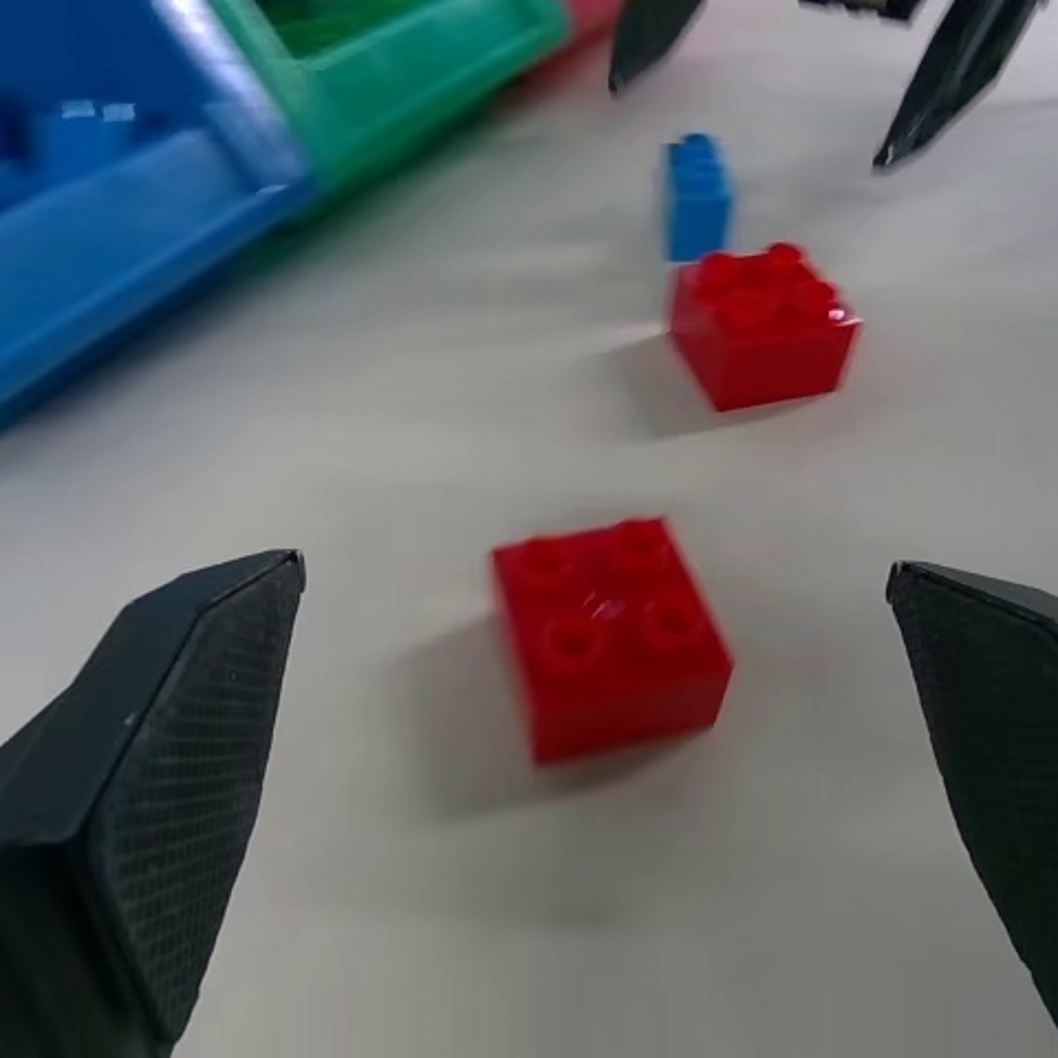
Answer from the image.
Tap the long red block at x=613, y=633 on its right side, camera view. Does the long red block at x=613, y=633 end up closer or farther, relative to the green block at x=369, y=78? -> closer
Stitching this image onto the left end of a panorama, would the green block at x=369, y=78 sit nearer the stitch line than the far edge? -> no
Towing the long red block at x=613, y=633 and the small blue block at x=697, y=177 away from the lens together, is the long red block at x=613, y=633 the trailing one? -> yes
